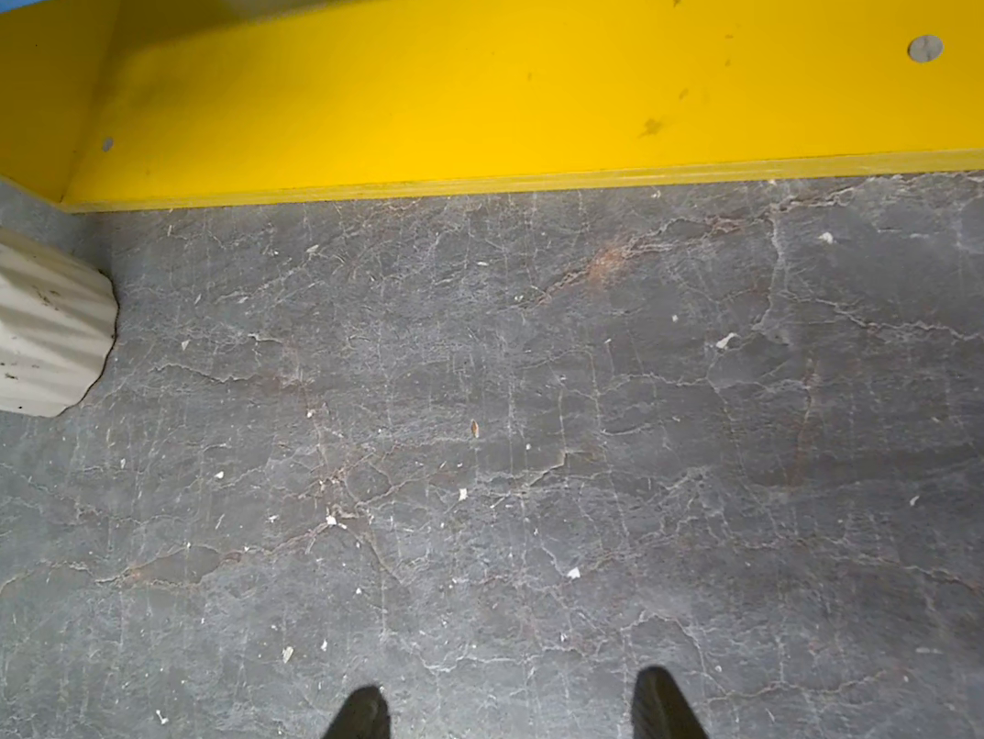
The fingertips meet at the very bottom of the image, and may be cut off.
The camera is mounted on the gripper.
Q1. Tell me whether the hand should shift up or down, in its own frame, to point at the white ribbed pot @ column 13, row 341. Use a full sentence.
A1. To aim directly at the white ribbed pot @ column 13, row 341, the end effector must shift, in its own frame, down.

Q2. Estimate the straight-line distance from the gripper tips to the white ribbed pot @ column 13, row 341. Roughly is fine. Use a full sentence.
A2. Right now, the white ribbed pot @ column 13, row 341 is 33 centimeters from the gripper tips.

